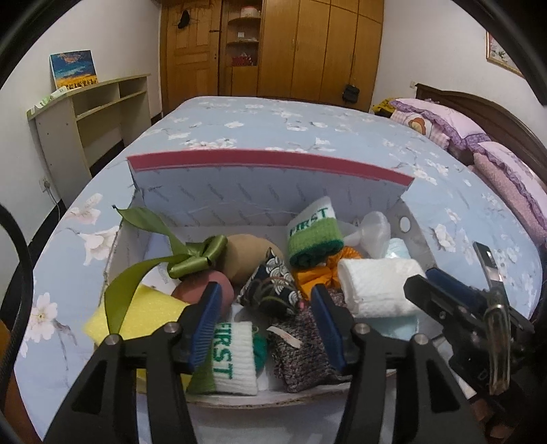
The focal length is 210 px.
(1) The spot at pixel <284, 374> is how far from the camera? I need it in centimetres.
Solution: Approximately 10.8 centimetres.
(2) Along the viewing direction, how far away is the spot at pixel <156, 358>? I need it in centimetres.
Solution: Approximately 5.9 centimetres.
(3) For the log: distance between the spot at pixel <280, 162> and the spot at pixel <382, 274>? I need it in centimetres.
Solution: Approximately 11.9 centimetres.
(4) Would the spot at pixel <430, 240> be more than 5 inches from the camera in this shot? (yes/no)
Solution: Yes.
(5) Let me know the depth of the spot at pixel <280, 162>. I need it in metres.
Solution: Approximately 0.164 metres.
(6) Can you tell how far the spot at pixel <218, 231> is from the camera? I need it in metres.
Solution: Approximately 0.213 metres.
